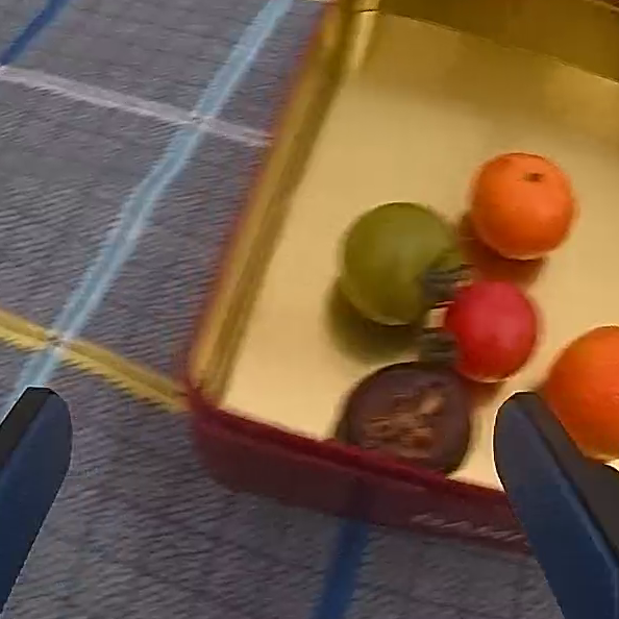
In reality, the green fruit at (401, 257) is 3.6 centimeters wide.
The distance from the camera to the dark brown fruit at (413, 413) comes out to 15.9 centimeters.
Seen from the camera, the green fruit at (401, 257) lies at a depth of 18.0 centimeters.
